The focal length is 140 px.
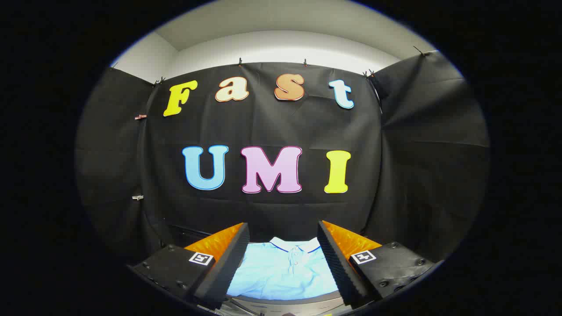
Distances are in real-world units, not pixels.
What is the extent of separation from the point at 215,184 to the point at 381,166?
112.4cm

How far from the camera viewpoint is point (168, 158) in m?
0.765

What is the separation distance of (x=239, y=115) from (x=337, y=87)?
0.725m

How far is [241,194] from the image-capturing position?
2.712 feet

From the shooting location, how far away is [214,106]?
31.30 inches

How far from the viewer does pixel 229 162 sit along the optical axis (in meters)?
0.815

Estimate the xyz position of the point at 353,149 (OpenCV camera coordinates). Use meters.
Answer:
(0.450, -0.104, 0.864)

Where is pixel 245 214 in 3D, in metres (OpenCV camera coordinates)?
(-0.246, 0.368, 0.830)

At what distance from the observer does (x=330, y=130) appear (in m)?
0.858

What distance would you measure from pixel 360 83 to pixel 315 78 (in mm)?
408

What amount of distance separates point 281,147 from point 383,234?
990 millimetres

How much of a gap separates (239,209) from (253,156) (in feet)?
1.273

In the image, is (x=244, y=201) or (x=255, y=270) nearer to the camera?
(x=255, y=270)

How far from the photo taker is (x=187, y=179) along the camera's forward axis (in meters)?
0.783

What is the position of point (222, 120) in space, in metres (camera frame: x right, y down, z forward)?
(-0.387, -0.310, 0.804)

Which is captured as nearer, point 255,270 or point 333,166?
point 255,270

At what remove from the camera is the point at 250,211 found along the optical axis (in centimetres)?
83.4

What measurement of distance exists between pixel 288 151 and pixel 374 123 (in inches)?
27.14

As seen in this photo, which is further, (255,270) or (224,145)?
(224,145)

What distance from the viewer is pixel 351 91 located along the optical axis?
2.851 feet

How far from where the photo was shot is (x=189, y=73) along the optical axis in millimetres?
755
